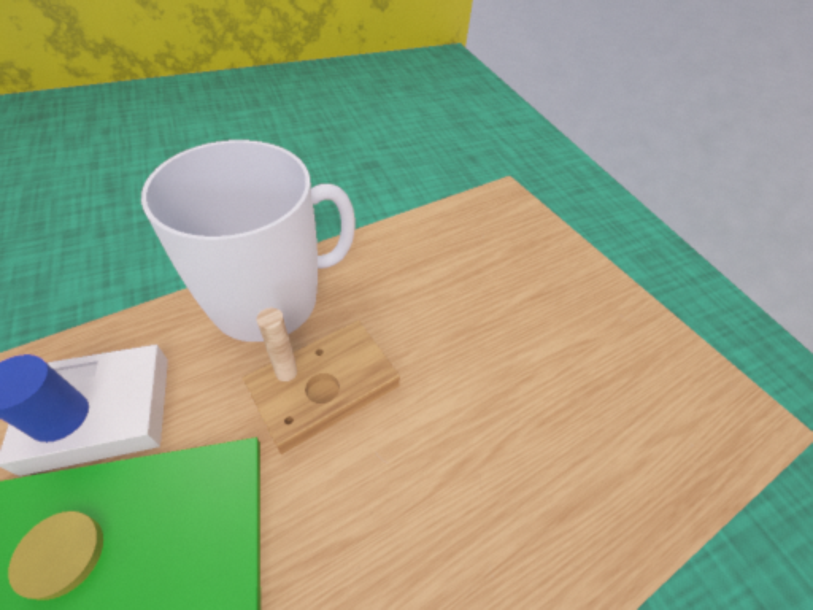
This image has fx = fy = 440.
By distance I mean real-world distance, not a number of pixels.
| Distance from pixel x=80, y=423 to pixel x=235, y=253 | 0.14 meters |
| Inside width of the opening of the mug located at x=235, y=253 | 0.09 meters |
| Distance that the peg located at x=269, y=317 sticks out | 0.06 meters |
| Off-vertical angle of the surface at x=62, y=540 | 90° |
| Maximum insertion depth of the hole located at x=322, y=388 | 0.01 meters |
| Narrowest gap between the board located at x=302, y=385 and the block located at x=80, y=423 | 0.05 meters |
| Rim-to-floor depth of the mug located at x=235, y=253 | 0.11 meters |
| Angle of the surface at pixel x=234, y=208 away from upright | 3° |
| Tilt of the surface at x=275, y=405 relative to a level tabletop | 0° |
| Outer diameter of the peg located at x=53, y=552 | 0.04 meters |
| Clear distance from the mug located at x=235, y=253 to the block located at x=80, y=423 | 0.04 meters |
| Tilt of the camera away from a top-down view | 39° |
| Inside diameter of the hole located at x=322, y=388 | 0.02 meters |
